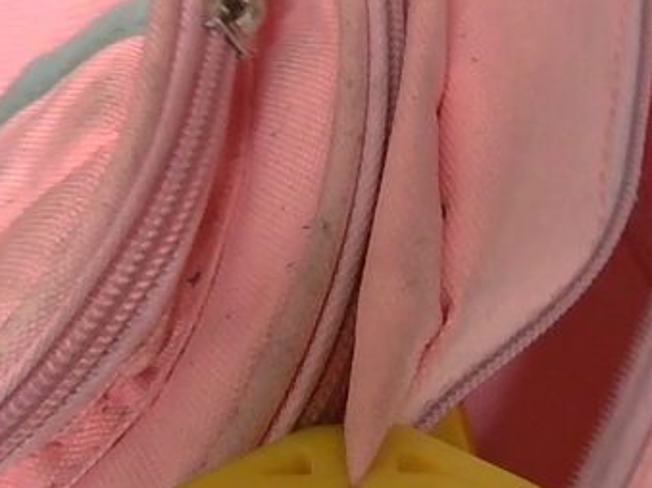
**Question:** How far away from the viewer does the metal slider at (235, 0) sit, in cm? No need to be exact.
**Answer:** 11 cm.

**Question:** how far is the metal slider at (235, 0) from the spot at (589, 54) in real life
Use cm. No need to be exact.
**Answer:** 5 cm.

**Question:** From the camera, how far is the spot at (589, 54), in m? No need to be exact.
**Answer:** 0.11 m.

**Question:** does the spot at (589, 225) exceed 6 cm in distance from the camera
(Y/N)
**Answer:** Y.

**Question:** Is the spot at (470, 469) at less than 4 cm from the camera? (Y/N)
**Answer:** N.

